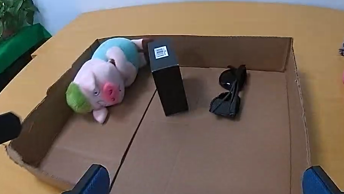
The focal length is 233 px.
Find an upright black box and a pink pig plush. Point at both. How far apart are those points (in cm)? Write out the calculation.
Upright black box: at (167, 77), depth ≈ 35.6 cm
Pink pig plush: at (103, 79), depth ≈ 37.8 cm
Difference in the image plane ≈ 12.0 cm
Depth difference = 37.8 - 35.6 = 2.2 cm
Total distance = sqrt(difference in the image plane^2 + depth difference^2) = sqrt(12.0^2 + 2.2^2) = 12.2 cm
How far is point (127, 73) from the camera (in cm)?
42.9
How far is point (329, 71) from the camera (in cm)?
48.1
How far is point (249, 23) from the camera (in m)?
0.69
